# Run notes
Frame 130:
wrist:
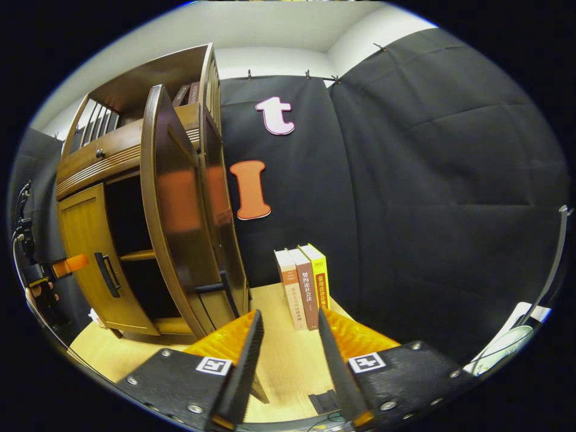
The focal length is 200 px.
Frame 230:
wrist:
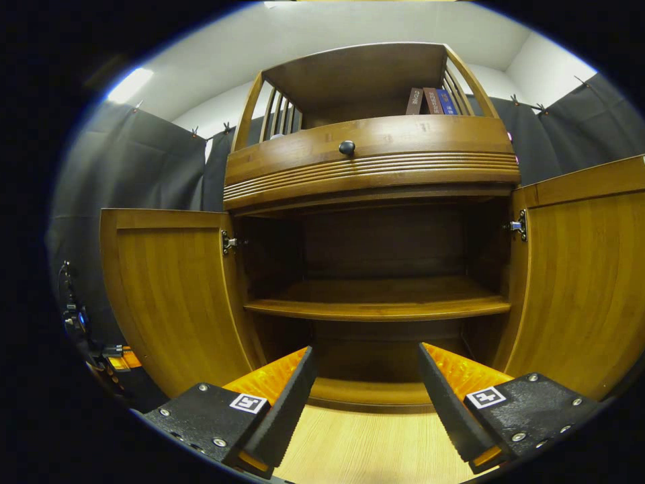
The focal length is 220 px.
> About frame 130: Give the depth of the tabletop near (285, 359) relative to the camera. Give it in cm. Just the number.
39.5
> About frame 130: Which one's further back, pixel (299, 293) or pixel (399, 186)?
pixel (399, 186)
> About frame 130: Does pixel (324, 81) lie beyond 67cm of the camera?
Yes.
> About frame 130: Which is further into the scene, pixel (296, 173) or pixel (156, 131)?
pixel (296, 173)
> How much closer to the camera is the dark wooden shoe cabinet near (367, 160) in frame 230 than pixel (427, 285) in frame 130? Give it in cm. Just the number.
31.9
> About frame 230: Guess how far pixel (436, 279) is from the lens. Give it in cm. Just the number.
56.9
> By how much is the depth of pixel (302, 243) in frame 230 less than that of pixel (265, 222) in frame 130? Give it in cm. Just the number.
20.3
